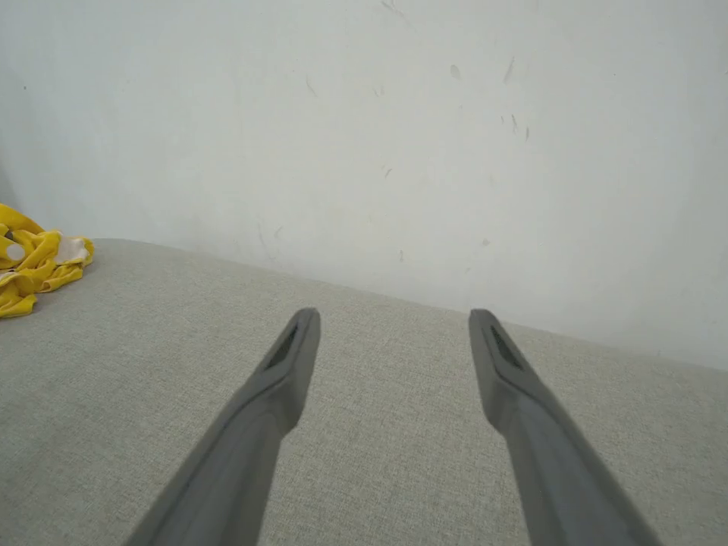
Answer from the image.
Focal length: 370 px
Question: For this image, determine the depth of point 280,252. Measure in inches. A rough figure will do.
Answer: 28 inches or so.

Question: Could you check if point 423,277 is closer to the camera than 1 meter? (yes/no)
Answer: yes

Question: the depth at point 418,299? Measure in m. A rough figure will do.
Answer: The camera is 0.63 meters from point 418,299.

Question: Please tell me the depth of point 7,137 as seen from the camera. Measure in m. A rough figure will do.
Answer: About 0.87 meters from the camera.

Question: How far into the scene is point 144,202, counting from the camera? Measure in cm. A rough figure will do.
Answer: It's roughly 79 centimeters from the lens.

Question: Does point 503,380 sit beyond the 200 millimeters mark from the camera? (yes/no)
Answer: no

